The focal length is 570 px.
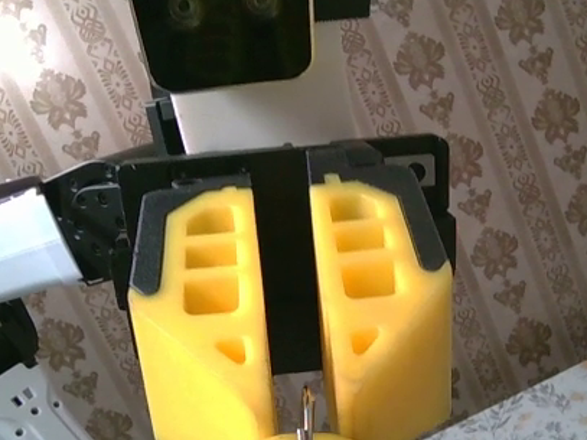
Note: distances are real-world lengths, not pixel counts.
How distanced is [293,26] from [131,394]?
680 millimetres

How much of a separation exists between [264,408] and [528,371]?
78.3 centimetres

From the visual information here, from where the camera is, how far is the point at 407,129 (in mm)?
722

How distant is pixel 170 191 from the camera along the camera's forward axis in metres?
0.140

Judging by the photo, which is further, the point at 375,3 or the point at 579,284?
the point at 579,284

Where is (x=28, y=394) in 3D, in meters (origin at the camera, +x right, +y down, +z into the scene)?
(-0.201, 0.132, 0.420)

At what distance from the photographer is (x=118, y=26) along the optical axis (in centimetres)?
68.0

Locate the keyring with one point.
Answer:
(307, 408)

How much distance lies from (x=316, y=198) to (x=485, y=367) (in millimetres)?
716

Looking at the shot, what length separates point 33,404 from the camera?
1.364 ft

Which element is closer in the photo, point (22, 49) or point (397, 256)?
point (397, 256)

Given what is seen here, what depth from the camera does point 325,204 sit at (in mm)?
129

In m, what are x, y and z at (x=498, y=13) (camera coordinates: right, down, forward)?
(0.259, -0.261, 0.719)

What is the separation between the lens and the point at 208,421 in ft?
0.313

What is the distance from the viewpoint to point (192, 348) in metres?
0.096

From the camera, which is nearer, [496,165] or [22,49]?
[22,49]

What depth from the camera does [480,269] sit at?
75.1cm

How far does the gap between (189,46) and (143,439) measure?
2.291 feet
